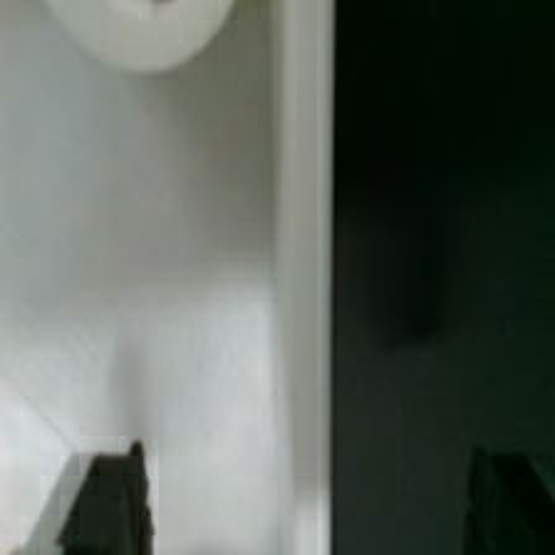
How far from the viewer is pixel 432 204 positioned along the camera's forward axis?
0.311ft

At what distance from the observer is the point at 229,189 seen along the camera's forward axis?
0.087 m

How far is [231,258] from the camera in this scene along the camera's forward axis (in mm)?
90

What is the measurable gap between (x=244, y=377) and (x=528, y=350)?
77 mm

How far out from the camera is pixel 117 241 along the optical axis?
0.086 m

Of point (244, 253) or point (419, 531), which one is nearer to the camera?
point (244, 253)

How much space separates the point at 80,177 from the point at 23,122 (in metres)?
0.012

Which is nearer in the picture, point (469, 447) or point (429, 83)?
point (429, 83)

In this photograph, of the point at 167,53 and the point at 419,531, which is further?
the point at 419,531

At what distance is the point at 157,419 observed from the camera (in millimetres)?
95

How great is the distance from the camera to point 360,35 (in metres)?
0.085

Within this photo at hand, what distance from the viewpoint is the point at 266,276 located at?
90 mm

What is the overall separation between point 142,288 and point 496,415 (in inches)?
3.76

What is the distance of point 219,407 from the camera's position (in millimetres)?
96

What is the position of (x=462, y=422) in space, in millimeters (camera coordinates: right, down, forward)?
(50, 23, 108)

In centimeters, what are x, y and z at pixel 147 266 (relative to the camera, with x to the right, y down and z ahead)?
(-3.0, -0.1, 8.8)

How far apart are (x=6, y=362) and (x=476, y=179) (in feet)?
0.366

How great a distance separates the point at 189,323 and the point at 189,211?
1.5 cm

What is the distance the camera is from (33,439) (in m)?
0.092

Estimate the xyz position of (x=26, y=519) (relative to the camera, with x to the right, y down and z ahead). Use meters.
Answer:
(-0.062, 0.034, 0.095)

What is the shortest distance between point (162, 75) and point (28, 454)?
6.0cm
